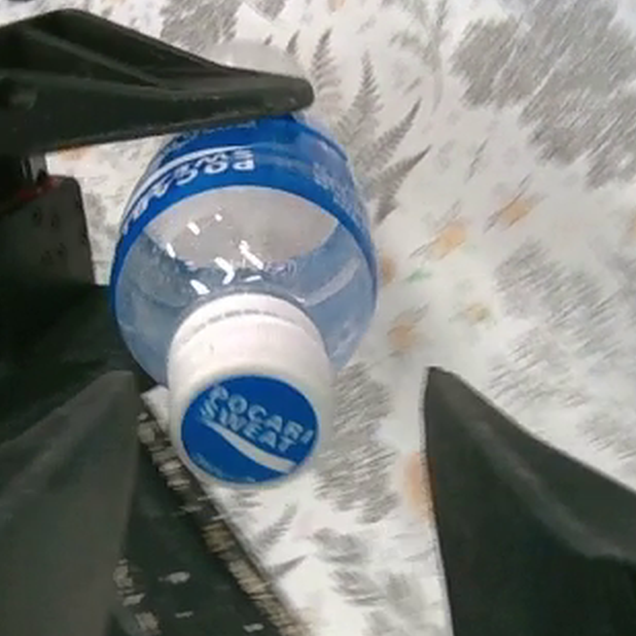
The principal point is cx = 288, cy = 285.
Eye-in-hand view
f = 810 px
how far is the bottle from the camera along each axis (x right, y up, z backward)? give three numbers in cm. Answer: (-0.9, 0.2, -16.7)
